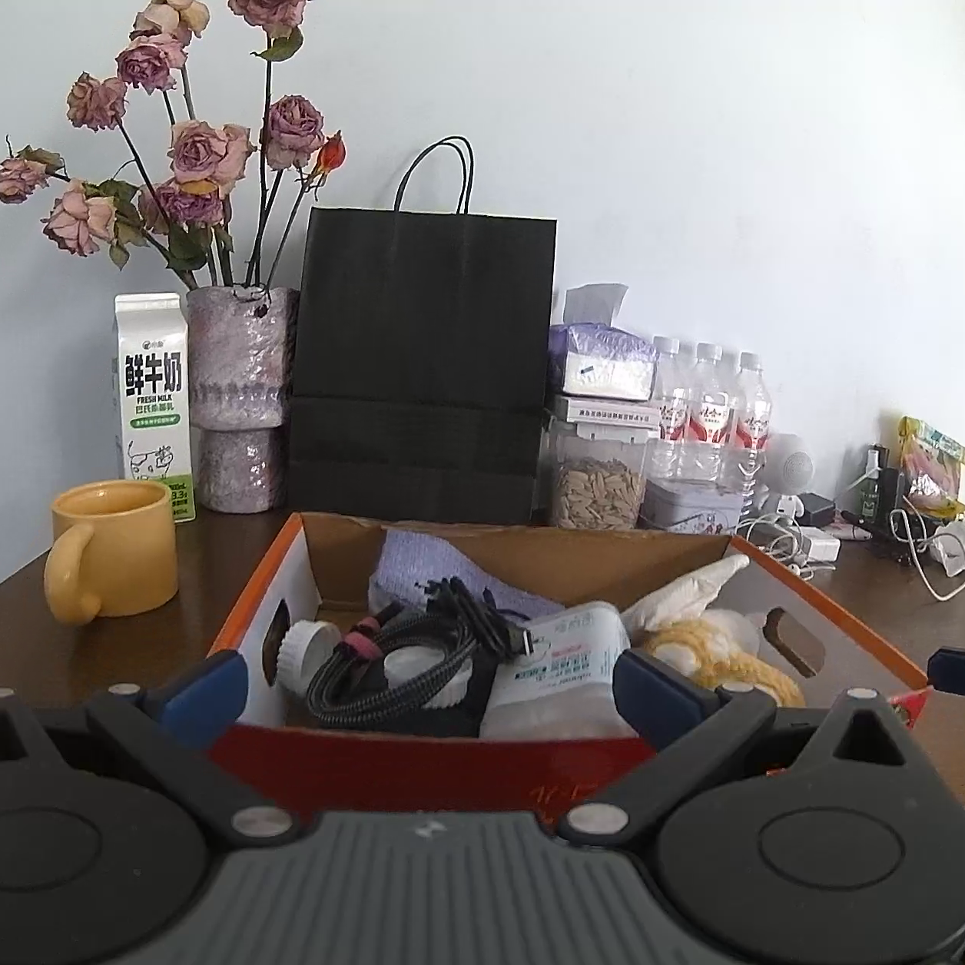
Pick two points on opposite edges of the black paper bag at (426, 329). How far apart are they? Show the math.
Physical size ≈ 24.7 cm
Edge pixels: (298, 320), (547, 338)
Size in pixels = √((547 − 298)² + (338 − 320)²) = 250 px
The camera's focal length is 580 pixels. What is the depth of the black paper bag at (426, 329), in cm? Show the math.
Distance = focal length × physical size ÷ size in pixels = 580 × 24.7 ÷ 250 = 57.3 cm
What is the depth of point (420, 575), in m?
0.32
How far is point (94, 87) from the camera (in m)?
0.37
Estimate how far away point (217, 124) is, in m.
0.56
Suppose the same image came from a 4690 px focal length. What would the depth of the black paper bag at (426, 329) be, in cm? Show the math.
Distance = focal length × physical size ÷ size in pixels = 4690 × 24.7 ÷ 250 = 463.4 cm
